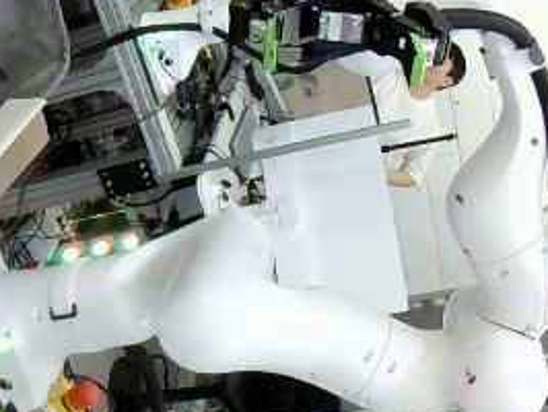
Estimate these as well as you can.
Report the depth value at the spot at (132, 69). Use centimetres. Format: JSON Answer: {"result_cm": 172.1}
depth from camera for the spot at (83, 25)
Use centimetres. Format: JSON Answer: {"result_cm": 188.3}
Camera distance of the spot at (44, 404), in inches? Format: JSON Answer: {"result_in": 37.3}
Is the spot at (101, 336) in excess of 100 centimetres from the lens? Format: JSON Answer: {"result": false}
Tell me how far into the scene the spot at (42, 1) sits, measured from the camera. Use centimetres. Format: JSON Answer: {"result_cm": 78.5}
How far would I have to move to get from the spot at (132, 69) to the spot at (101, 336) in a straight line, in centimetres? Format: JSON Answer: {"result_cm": 100.9}
